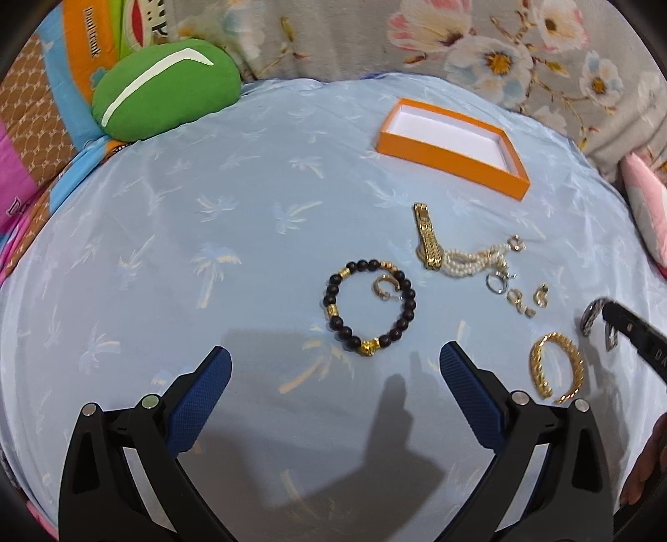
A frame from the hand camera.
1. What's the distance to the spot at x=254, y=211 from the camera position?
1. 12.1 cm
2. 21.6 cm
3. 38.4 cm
2
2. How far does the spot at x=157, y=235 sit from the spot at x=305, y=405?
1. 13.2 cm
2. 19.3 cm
2
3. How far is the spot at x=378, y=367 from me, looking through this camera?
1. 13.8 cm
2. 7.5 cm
1
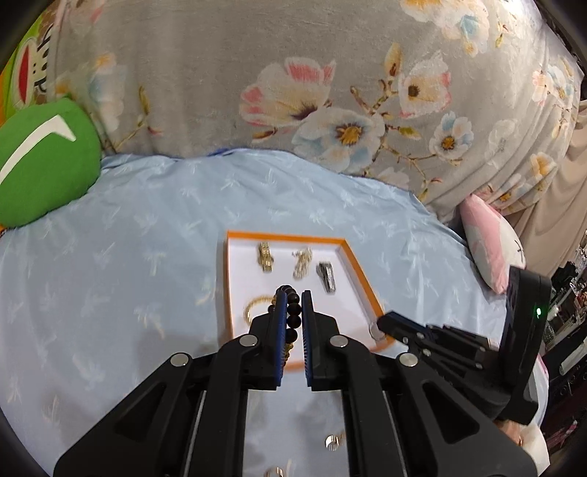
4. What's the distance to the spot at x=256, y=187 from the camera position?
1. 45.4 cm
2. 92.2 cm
1
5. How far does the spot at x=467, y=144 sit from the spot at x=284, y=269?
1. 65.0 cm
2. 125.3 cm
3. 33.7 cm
1
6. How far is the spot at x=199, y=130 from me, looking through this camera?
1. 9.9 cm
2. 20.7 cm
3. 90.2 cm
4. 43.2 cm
4
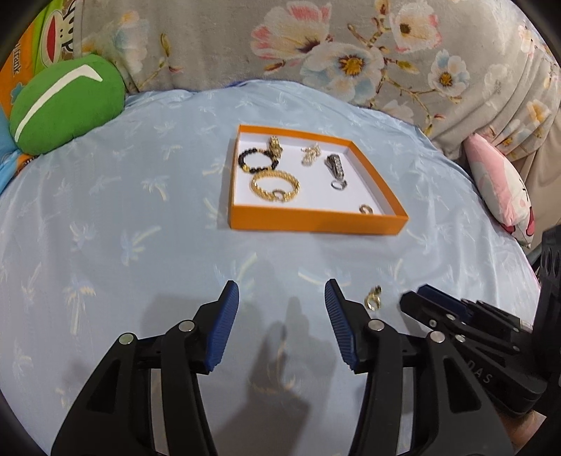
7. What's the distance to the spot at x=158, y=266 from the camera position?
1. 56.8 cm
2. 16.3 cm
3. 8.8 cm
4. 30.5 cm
2
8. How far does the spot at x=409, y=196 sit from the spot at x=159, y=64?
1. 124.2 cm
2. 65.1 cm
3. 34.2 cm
2
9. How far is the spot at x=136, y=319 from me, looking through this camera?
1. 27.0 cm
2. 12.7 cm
2
